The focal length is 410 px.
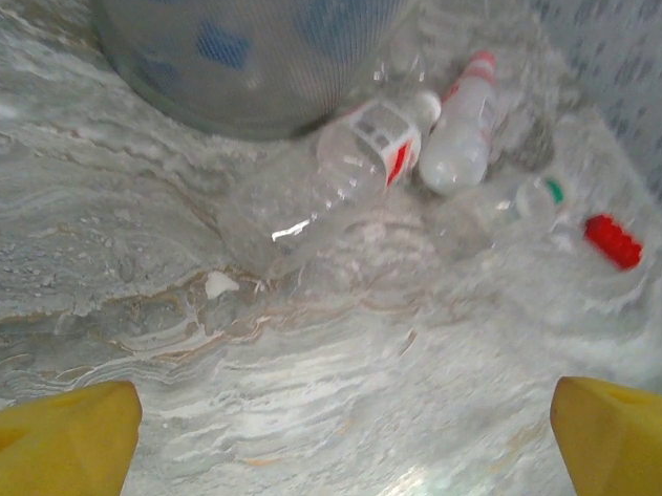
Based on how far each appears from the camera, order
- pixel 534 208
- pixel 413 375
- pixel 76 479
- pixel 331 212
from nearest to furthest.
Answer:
pixel 76 479
pixel 331 212
pixel 413 375
pixel 534 208

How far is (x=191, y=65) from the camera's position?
0.841ft

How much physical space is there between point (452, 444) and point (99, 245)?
280 millimetres

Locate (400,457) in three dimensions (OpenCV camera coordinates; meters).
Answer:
(0.048, 0.146, 0.283)

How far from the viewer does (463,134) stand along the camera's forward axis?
33.5cm

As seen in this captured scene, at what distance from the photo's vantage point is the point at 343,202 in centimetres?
26.9

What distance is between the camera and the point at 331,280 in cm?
30.9

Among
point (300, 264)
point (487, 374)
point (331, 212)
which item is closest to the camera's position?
point (331, 212)

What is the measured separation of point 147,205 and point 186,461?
0.161 metres

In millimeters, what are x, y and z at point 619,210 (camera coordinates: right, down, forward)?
(360, -47, 503)

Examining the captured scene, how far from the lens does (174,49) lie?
252 mm

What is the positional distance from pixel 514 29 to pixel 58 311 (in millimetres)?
615

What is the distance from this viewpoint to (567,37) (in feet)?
2.124

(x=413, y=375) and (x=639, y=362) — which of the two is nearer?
(x=413, y=375)

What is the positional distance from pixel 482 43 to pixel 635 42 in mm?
262

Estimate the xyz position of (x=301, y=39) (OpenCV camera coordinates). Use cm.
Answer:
(-1.7, -11.8, 23.1)

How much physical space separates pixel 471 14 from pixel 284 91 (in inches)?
14.90

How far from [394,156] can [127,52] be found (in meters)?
0.193

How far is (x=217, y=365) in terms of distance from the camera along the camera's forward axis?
25.7 cm

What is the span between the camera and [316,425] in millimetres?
268

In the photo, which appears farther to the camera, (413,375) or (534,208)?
(534,208)

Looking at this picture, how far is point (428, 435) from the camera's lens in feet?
0.975

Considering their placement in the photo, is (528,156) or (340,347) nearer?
(340,347)
